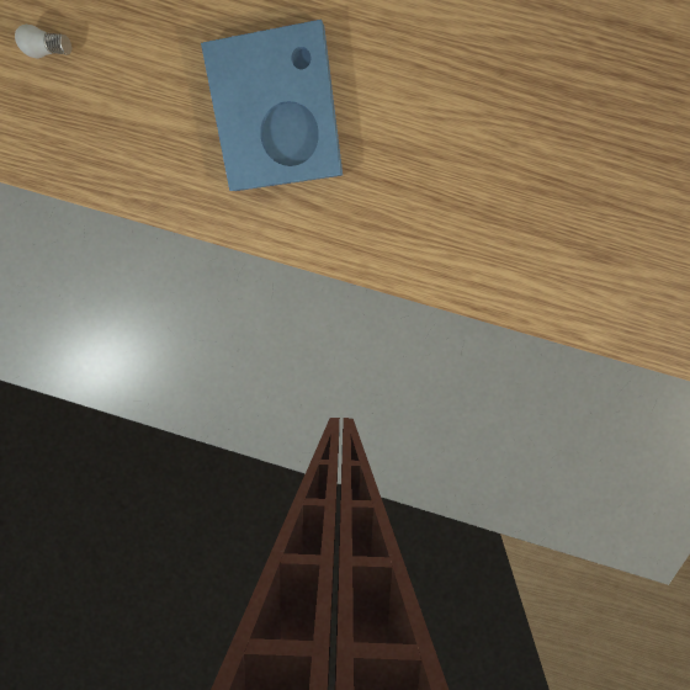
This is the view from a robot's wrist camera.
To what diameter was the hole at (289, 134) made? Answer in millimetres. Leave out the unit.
40
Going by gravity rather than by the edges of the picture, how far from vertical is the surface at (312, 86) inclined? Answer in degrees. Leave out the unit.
90
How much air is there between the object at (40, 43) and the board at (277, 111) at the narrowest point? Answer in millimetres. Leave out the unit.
96
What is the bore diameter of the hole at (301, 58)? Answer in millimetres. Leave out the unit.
13
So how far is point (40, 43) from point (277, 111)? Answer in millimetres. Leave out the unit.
165
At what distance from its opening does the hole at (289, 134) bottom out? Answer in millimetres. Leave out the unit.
6
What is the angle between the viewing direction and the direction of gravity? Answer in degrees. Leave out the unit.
19
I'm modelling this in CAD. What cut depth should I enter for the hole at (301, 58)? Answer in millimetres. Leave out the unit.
6
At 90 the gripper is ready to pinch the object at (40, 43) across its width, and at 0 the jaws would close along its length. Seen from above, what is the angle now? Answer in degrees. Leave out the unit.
4
